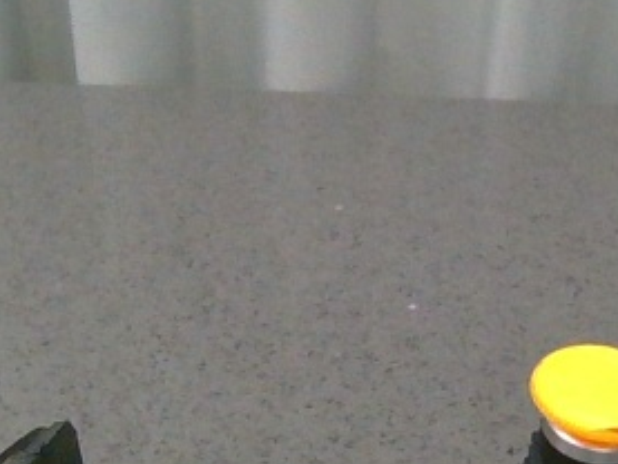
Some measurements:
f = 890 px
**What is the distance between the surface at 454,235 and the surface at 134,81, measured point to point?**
323 mm

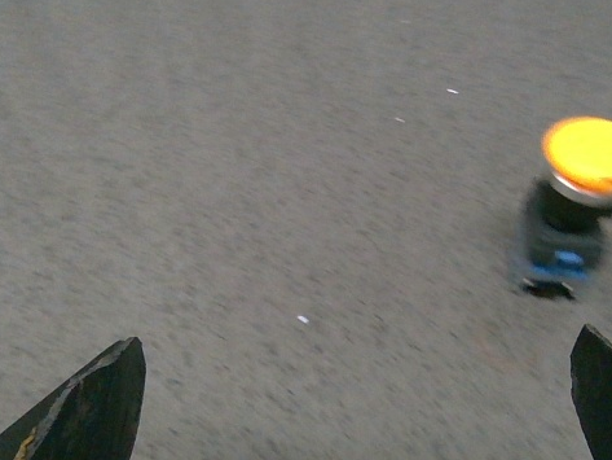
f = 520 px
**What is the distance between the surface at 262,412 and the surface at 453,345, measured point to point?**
90 mm

